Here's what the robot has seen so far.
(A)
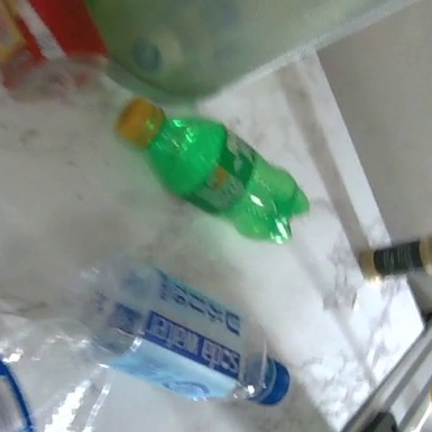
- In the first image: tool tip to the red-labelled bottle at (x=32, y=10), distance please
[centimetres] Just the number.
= 25.0
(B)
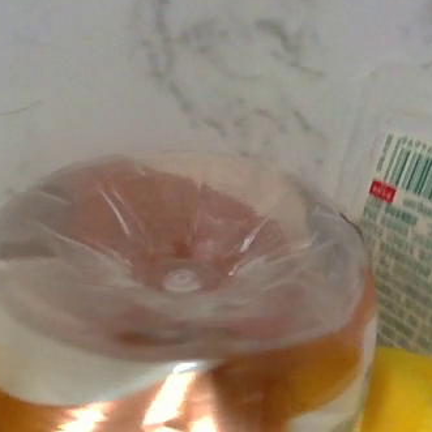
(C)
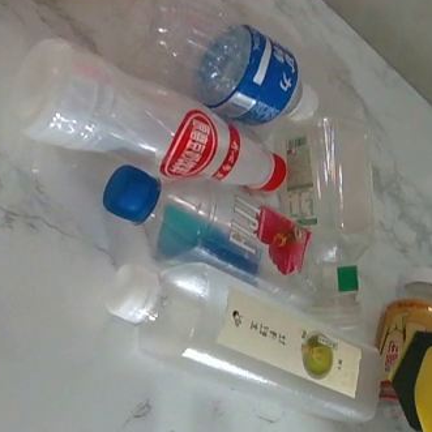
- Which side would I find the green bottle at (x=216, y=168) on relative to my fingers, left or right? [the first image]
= right
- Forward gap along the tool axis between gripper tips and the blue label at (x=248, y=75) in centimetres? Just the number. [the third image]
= 27.8
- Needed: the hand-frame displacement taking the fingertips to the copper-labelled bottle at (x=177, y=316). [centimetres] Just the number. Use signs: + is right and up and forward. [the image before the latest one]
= +0.0, +2.2, -1.1
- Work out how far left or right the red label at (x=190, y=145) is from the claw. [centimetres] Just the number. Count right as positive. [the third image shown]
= +0.5
